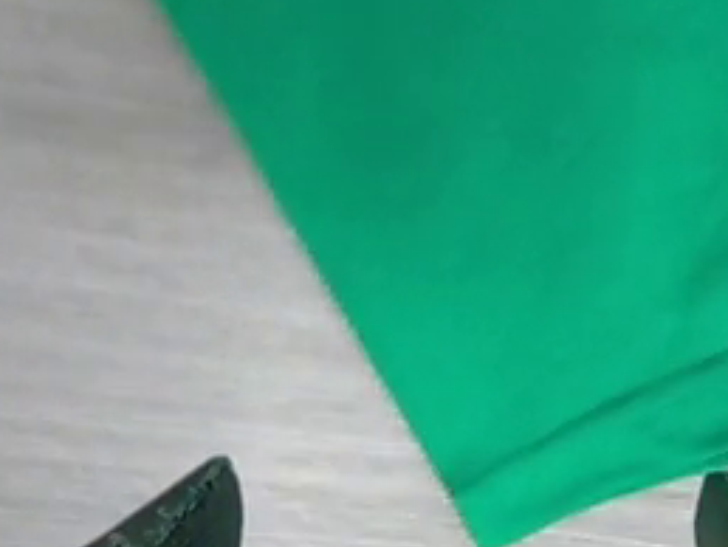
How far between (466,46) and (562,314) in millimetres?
56

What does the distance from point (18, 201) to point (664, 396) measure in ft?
0.419

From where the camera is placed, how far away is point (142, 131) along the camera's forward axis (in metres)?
0.191

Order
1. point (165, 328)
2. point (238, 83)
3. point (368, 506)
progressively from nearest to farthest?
point (238, 83), point (165, 328), point (368, 506)

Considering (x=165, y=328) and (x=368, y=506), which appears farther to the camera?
(x=368, y=506)

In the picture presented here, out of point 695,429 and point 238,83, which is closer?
point 238,83

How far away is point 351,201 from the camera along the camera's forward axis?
19.9 cm

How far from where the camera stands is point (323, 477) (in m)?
0.228

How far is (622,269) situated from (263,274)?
6.7cm

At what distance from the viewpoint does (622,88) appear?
0.193 metres

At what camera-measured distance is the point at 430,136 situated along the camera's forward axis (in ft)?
0.638

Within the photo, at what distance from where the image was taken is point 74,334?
20.8 cm

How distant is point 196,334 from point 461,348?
0.164 ft

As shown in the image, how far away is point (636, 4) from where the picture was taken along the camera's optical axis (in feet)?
0.610

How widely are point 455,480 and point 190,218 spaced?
7.8 centimetres

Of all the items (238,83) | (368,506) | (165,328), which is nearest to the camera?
(238,83)

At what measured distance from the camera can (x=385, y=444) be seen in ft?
0.738

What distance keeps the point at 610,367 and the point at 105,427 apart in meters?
0.099

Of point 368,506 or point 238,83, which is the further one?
point 368,506

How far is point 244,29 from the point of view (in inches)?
7.24

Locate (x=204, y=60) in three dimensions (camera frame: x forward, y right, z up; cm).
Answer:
(18.6, -2.5, 3.4)

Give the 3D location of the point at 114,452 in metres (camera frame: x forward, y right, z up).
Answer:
(0.220, -0.048, -0.035)

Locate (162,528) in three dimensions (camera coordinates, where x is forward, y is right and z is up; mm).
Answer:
(120, -21, -27)
